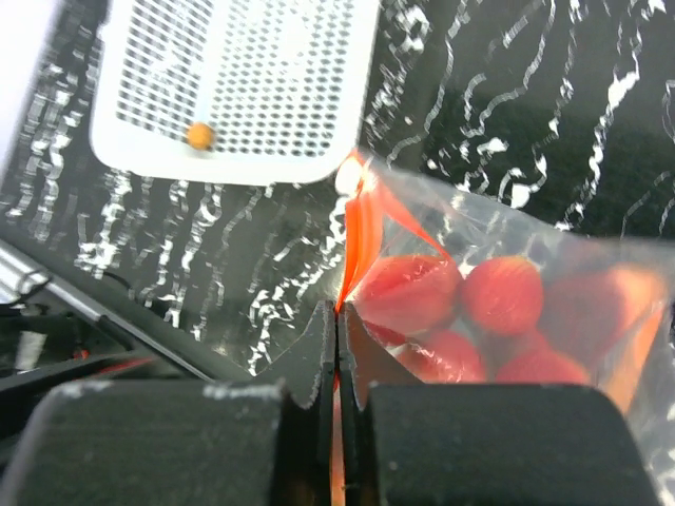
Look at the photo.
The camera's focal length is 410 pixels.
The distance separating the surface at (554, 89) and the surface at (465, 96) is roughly 7.1 centimeters.
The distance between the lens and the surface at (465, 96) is 36.4 centimeters.
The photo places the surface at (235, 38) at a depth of 45.6 centimeters.
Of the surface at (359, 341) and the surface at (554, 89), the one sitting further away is the surface at (554, 89).
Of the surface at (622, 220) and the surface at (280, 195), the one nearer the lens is the surface at (622, 220).
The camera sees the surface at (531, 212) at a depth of 33.8 centimeters.
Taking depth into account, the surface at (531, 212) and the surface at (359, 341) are 28.3 centimeters apart.
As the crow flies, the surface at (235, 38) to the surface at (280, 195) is 19.0 centimeters.
